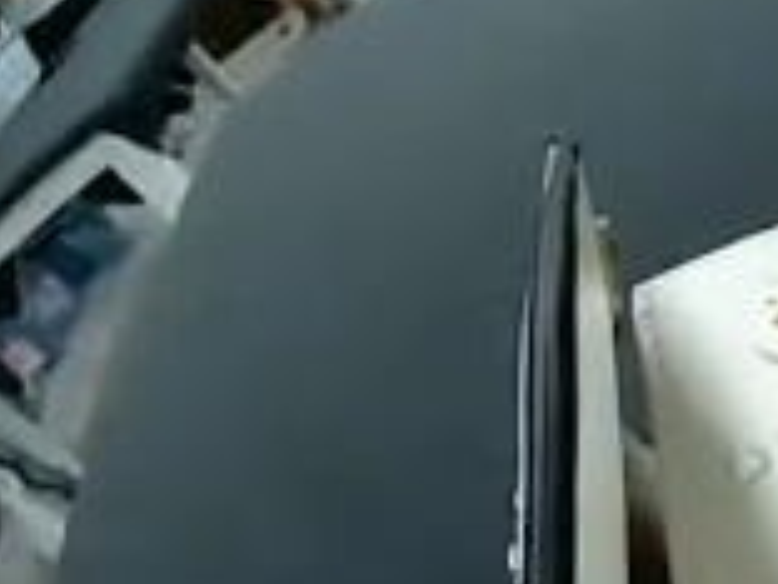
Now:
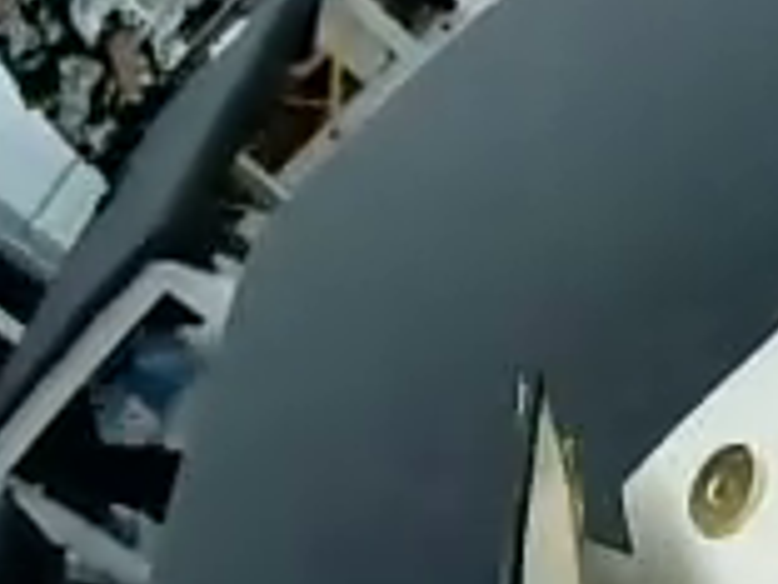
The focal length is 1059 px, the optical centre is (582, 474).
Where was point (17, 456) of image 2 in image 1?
out of view
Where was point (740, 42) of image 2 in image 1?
out of view
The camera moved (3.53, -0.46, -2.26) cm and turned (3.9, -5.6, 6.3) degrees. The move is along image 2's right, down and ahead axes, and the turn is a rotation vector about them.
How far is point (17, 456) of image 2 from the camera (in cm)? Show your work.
Same point in image 1: out of view, so can't triangulate
Depth by eye ~ 158.2 cm
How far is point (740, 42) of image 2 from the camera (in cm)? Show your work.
Same point in image 1: out of view, so can't triangulate
Depth by eye ~ 42.2 cm
